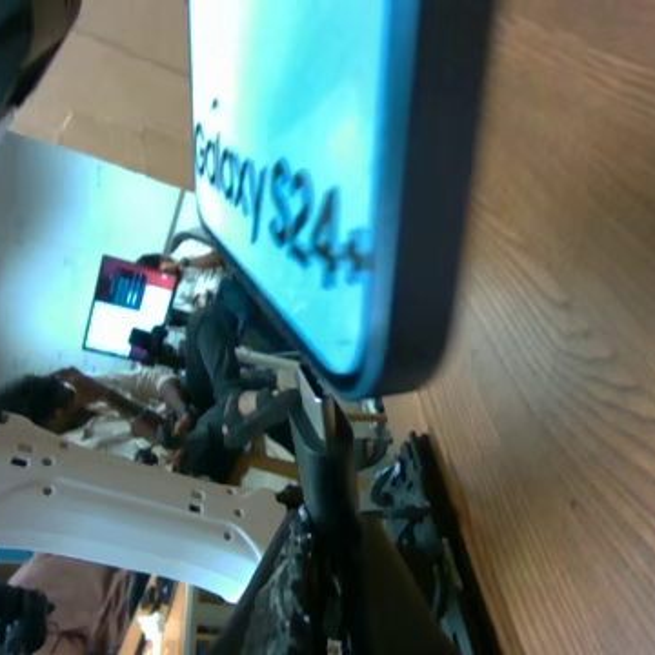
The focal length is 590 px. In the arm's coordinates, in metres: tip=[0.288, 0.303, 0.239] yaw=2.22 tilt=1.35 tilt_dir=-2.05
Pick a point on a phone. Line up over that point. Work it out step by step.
Phone: at (337, 82)
Going straight down, the gripper lands: right of the picture
Gap right in the picture ≈ 0.061 m, ignoring height (the point only appears left of the landing spot because of the viewpoint)
Gap up in the picture ≈ 0.015 m
Picture right, in the arm's axes = (cos(yaw), sin(yaw)) = (cos(2.22), sin(2.22)) = (-0.605, 0.797)
Picture up, in the arm's axes = (-sin(yaw), cos(yaw)) = (-0.797, -0.605)
Move = gap right × picture right + gap up × picture up = 0.061 × (-0.605, 0.797) + 0.015 × (-0.797, -0.605) = (-0.049, 0.040) m
Goal = tip + move = (0.288, 0.303) + (-0.049, 0.040) = (0.239, 0.343) m
Distance to move = √((-0.049)² + 0.040²) = 0.063 m
Already lined up (within 0.02 m)? 0.063 ≥ 0.02, so no
